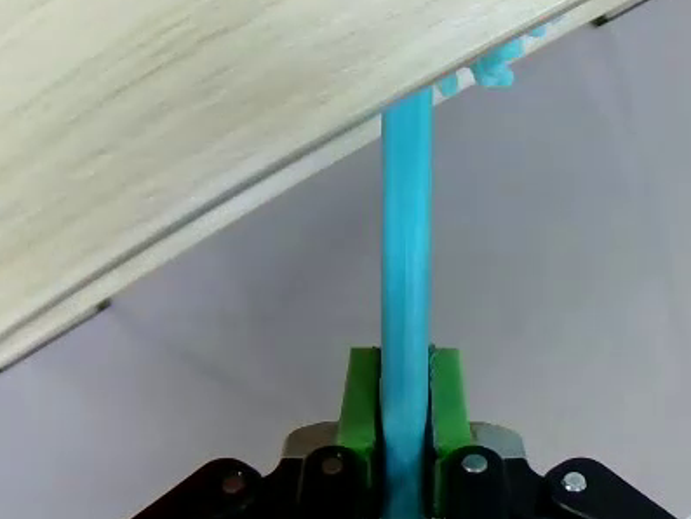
Would you say the teal handle at (406,197) lies more than 5 centimetres from where the camera is?
Answer:
Yes
How far back from the lens is the surface at (531,175)? Roughly is fine. Reply in plain English.
Answer:
The camera is 41 centimetres from the surface at (531,175).
Which is further off, the surface at (462,138) or the surface at (115,150)? Reply in plain English.
Answer:
The surface at (462,138), it's more distant.
Find the distance between the surface at (476,312) and the camera. Roughly is fine. Reply in plain English.
Answer:
Maybe 43 centimetres.
Measure how far the teal handle at (406,197) and the surface at (416,347) are from each other. Roughly is fine. Reply in plain English.
Answer:
I get 3 centimetres.
Judging from the image, how far is the surface at (576,246) from the surface at (531,175)? Roughly is fine. Reply in plain English.
Answer:
It's about 6 centimetres.
